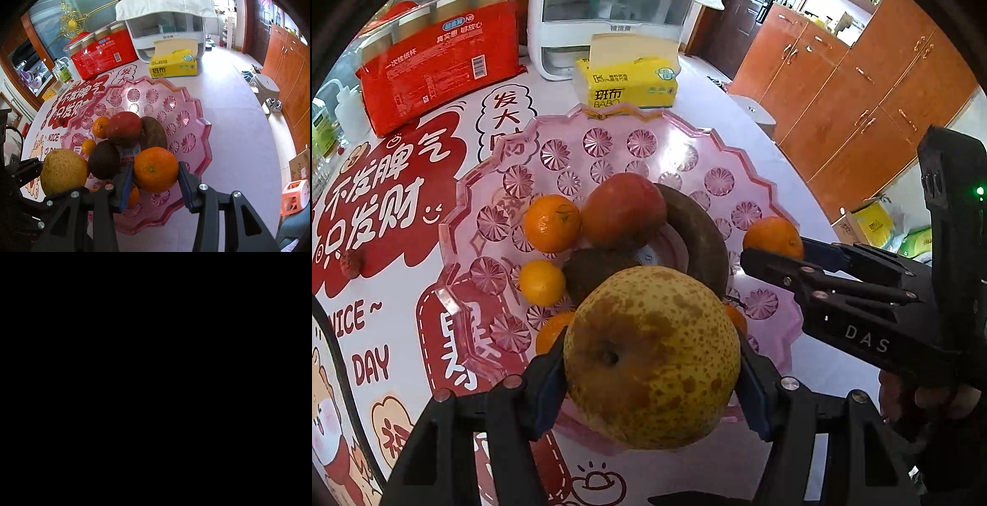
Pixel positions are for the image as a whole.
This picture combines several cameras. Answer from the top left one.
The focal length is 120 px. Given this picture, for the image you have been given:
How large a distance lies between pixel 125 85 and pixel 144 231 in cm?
28.6

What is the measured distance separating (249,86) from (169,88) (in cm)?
26.3

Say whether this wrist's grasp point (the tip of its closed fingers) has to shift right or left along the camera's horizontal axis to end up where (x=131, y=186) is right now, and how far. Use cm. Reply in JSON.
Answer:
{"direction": "left", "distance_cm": 2.2}

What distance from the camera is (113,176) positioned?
0.564 feet

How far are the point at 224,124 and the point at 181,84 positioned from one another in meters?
0.157

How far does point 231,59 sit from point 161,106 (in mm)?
2396

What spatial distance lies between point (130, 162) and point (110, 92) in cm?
19.1

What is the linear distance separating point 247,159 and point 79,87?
651mm

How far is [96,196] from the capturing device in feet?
0.214

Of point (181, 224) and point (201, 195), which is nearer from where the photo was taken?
point (201, 195)

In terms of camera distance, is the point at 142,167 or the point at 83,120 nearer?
the point at 142,167

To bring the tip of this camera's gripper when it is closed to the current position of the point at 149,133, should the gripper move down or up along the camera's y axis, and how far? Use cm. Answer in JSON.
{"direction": "up", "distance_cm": 3.6}

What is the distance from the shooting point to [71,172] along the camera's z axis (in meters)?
0.097

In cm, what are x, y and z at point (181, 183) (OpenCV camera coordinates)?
(2.3, 4.3, 9.4)

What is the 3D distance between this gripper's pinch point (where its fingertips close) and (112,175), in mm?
85

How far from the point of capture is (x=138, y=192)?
0.139m

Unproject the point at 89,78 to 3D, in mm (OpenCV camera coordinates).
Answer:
(-322, -269, 468)

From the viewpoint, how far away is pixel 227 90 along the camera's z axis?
256mm

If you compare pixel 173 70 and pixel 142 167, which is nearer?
pixel 142 167

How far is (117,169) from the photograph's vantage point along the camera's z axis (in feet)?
0.582

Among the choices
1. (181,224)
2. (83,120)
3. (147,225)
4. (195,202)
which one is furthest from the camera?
(83,120)

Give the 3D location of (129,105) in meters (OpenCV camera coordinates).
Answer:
(-0.057, -0.061, 0.250)

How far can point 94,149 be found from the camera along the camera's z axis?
0.185 metres

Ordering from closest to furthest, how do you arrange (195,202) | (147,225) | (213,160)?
(195,202) < (147,225) < (213,160)

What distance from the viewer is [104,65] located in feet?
1.363

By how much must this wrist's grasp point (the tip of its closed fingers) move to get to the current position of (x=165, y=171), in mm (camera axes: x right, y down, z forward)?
(8, -4, -31)

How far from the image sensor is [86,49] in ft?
1.094
